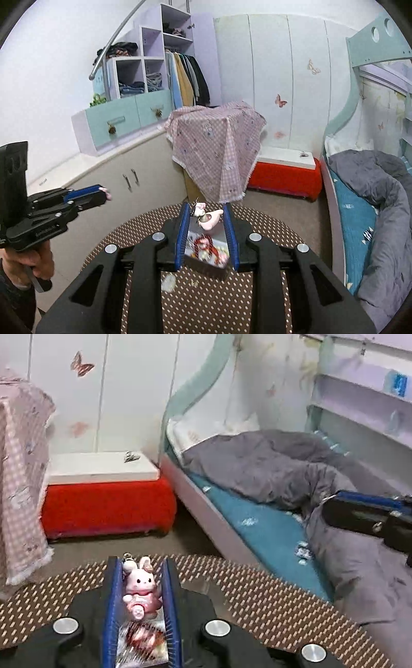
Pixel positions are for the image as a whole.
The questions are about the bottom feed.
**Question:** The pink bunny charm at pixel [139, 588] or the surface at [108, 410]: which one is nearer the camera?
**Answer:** For the pink bunny charm at pixel [139, 588] versus the surface at [108, 410], closer to the camera is the pink bunny charm at pixel [139, 588].

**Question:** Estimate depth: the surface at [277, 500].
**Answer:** The range from the camera to the surface at [277, 500] is 1.35 metres.

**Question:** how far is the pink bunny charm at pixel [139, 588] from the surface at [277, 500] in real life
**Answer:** The distance separating the surface at [277, 500] and the pink bunny charm at pixel [139, 588] is roughly 1.27 metres.

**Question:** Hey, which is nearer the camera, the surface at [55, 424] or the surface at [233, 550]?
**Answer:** Checking the surface at [55, 424] against the surface at [233, 550], the one with less depth is the surface at [233, 550].

